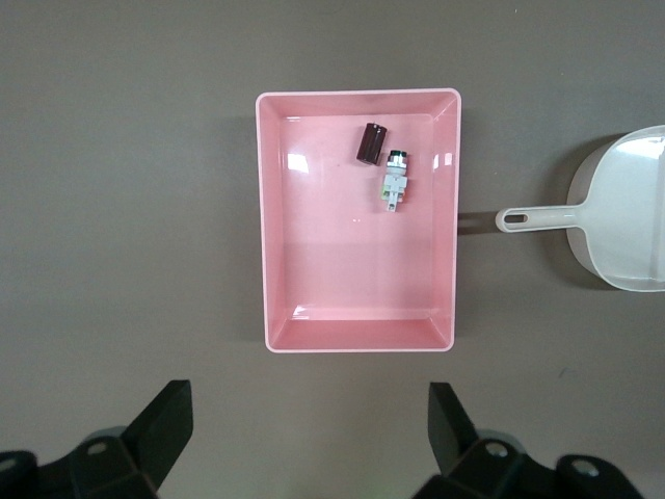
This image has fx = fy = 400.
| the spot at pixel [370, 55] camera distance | 0.555 m |
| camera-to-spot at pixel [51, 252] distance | 0.605 m |
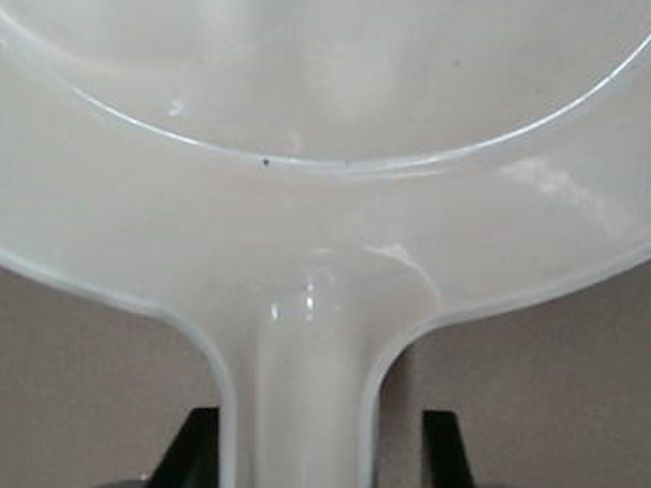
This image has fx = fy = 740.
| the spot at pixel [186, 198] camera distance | 0.165 m |
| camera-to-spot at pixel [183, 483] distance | 0.134 m |
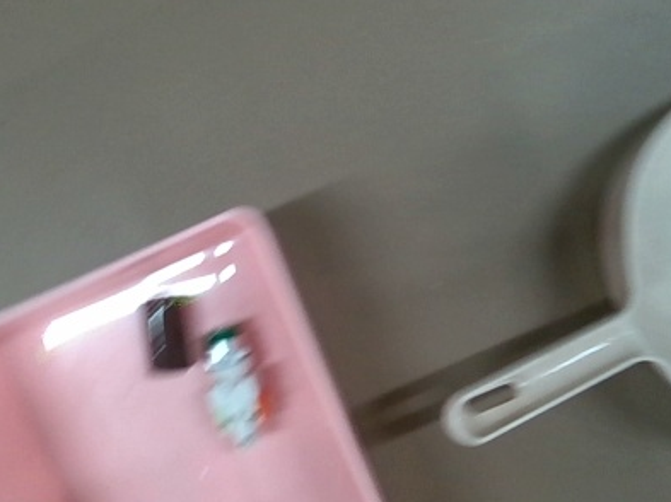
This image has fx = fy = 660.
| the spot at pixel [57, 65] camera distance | 0.445 m |
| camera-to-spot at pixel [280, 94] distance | 0.445 m |
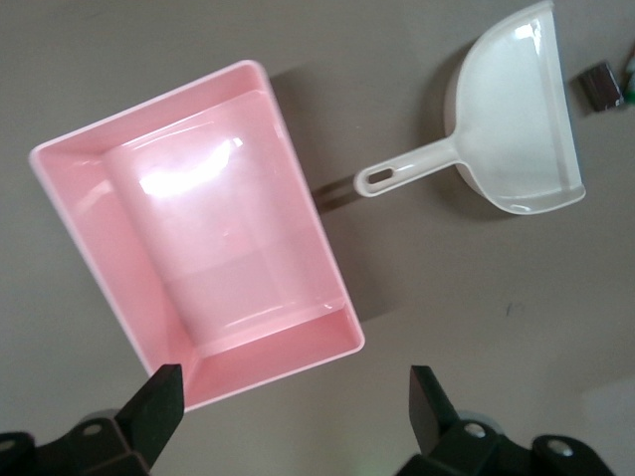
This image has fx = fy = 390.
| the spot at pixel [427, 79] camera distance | 0.458 m |
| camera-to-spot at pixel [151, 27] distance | 0.436 m |
